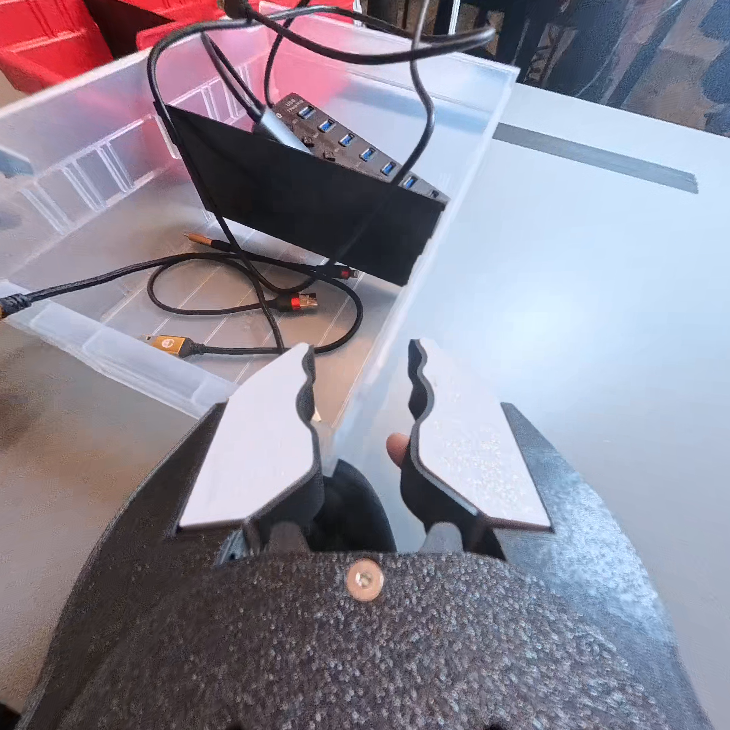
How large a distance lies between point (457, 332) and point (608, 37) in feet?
6.62

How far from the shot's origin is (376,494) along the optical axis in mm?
171

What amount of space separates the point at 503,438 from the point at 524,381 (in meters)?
0.15

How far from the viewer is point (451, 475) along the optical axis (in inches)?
2.79

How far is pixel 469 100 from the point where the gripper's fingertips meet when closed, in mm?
247

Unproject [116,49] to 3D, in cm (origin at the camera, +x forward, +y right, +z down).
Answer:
(32.2, -26.1, -33.2)

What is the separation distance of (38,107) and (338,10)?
193 millimetres

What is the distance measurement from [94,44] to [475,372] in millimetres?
503

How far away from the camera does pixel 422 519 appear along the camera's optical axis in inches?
2.97

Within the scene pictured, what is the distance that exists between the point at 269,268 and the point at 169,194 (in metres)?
0.13

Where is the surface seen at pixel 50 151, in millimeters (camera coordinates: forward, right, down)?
(162, -166, -113)

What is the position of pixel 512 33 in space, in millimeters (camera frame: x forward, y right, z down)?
(1252, 602, -1355)

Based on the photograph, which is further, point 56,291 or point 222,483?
point 56,291

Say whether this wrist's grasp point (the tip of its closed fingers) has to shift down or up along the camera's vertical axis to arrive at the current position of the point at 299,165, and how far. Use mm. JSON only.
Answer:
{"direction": "up", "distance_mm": 104}

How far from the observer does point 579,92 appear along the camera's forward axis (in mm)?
1539

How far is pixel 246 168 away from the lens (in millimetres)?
186

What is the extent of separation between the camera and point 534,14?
37.05 inches

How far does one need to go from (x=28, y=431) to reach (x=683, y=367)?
1.426ft

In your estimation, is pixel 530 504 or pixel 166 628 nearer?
pixel 166 628

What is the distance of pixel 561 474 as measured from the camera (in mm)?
71

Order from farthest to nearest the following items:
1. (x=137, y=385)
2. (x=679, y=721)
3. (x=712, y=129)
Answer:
(x=712, y=129), (x=137, y=385), (x=679, y=721)

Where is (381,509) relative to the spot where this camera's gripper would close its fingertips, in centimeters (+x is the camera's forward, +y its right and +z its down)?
(1.2, 0.9, 8.2)

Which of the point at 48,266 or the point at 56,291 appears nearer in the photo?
the point at 56,291

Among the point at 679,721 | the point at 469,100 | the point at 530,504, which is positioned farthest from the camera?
the point at 469,100

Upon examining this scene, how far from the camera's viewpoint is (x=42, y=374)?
189 millimetres

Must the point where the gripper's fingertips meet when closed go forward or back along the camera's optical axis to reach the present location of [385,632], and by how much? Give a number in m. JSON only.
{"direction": "back", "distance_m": 0.100}

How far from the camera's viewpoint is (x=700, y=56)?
7.855 ft
